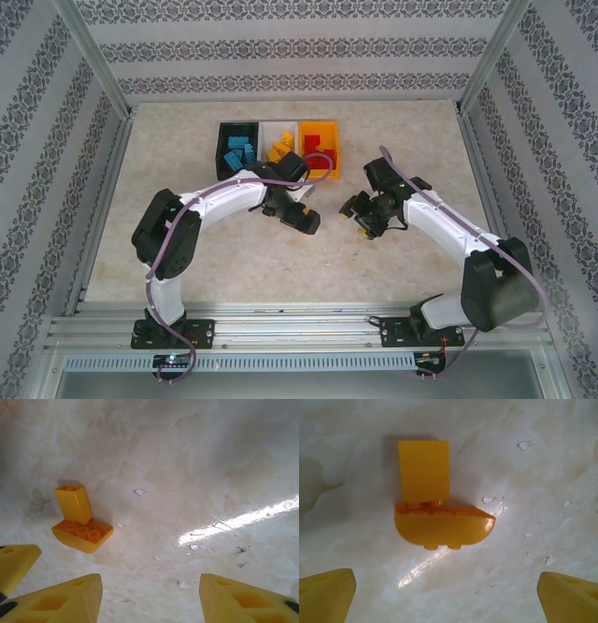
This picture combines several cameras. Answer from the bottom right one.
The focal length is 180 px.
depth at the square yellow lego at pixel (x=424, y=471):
0.116 metres
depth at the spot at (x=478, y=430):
0.134 metres
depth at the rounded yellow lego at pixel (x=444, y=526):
0.111 metres
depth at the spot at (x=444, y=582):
0.157 metres
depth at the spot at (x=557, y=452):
0.155 metres
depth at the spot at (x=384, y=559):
0.139 metres
